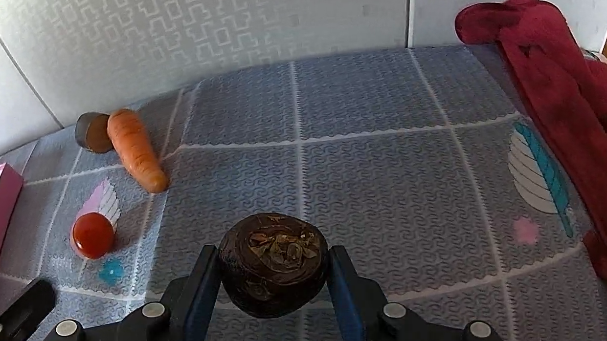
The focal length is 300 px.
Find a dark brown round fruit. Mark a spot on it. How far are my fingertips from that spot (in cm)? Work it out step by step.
Where the fingertips would meet: at (275, 253), depth ≈ 12.9 cm
Dark brown round fruit: at (273, 264), depth ≈ 10.1 cm
Ahead = object depth - fingertip depth = 10.1 - 12.9 = -2.8 cm
Right of the fingertips ≈ -0.1 cm
Down from the fingertips ≈ -0.4 cm
Total distance = √(ahead² + right² + down²) = √((-2.8)² + (-0.1)² + (-0.4)²) = 2.8 cm
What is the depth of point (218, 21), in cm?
22.4
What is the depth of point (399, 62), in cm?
22.7
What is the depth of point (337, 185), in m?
0.169
